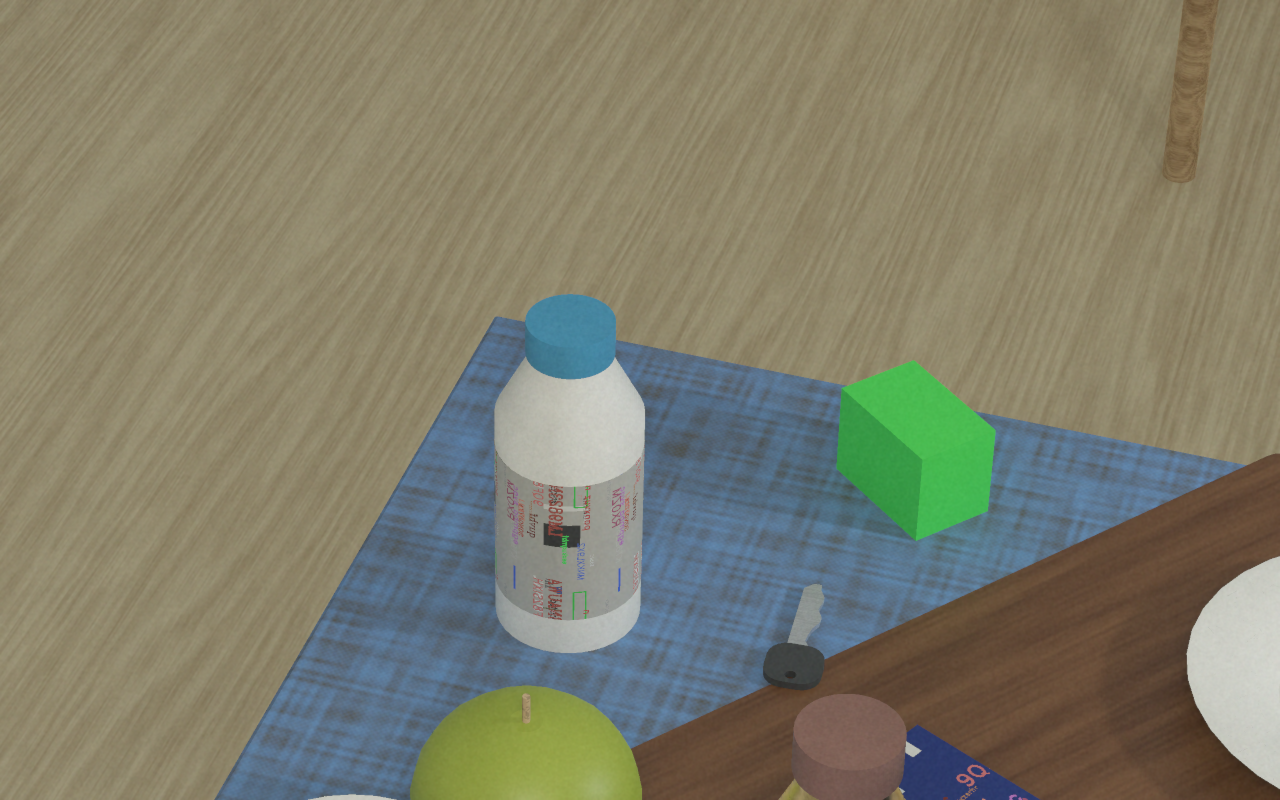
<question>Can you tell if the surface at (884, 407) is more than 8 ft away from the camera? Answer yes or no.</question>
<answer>no</answer>
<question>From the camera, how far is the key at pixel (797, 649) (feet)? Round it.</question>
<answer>4 ft</answer>
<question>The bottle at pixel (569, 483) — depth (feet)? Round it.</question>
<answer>4 ft</answer>
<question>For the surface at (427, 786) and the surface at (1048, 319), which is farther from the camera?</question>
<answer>the surface at (1048, 319)</answer>
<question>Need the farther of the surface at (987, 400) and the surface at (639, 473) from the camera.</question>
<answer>the surface at (987, 400)</answer>
